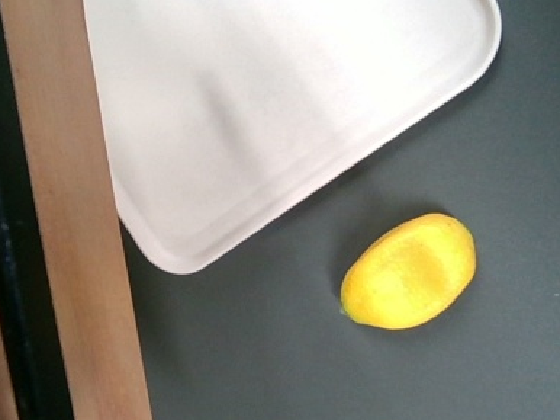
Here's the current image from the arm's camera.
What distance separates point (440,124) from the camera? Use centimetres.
That's 34.2 cm.
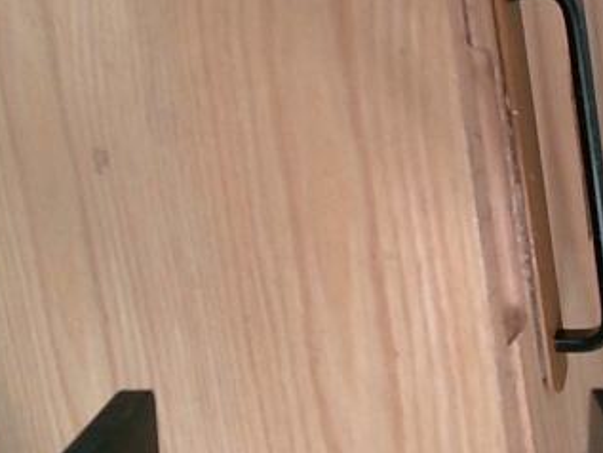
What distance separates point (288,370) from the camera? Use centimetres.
That's 34.6 cm.
